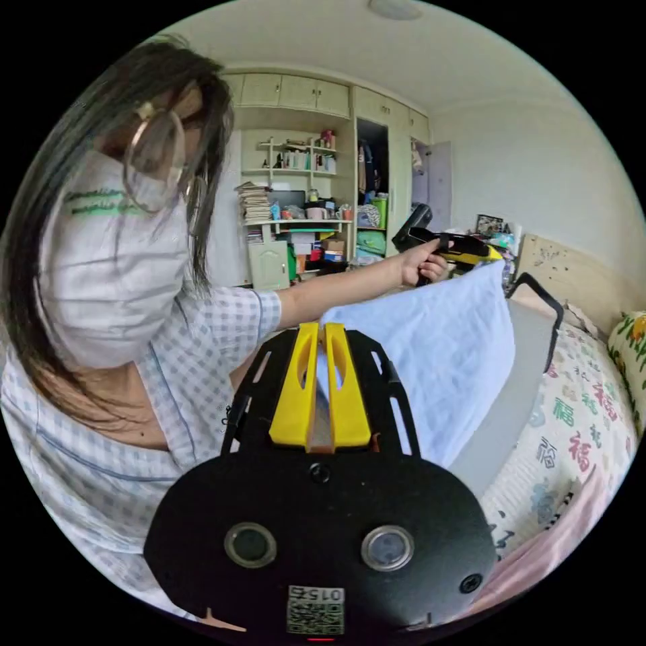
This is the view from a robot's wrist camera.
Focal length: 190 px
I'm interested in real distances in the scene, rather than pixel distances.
The distance from the point at [371, 408] to the point at [219, 220] is 3.05 m.
Along the camera's viewing axis, the point at [235, 281] is 2.71 m out.
The z-distance from the camera to the point at [349, 412] is 0.07 m.
In camera coordinates, the point at [298, 248] has a depth of 2.54 m.
The depth of the point at [461, 229] exceeds that of the point at [371, 408] by 2.08 m.
The point at [219, 220] sits 2.22 m from the camera.
